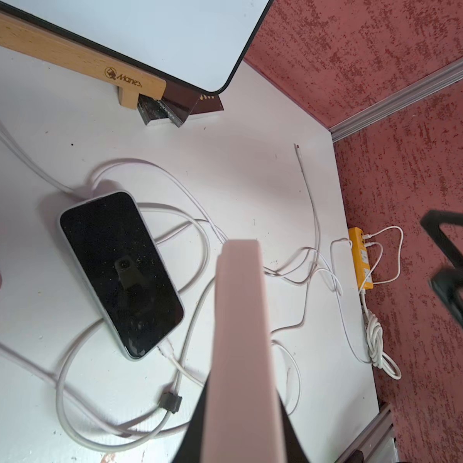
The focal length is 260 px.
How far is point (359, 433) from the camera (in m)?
0.536
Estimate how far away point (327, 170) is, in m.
0.700
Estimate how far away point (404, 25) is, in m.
0.519
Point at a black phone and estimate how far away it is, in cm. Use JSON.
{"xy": [101, 225], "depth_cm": 24.8}
